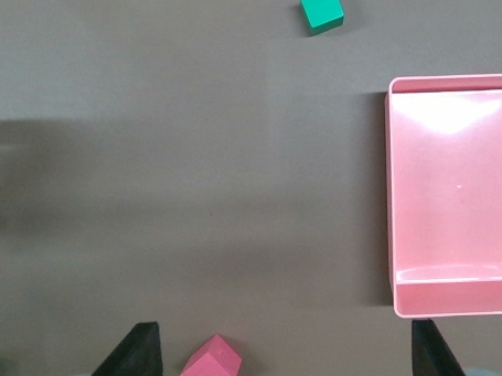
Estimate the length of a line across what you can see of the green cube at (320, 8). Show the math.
Real size ≈ 5.0 cm
Edge pixels: (305, 14), (340, 2)
Apparent size = √((340 − 305)² + (14 − 2)²) = 37 px
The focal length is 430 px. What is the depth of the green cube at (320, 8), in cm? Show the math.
Depth = focal length × real size ÷ apparent size = 430 × 5.0 ÷ 37 = 58.1 cm
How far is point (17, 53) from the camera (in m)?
0.650
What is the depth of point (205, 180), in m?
0.665
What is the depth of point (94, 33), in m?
0.646
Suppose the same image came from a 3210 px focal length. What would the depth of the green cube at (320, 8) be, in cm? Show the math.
Depth = focal length × real size ÷ apparent size = 3210 × 5.0 ÷ 37 = 433.8 cm
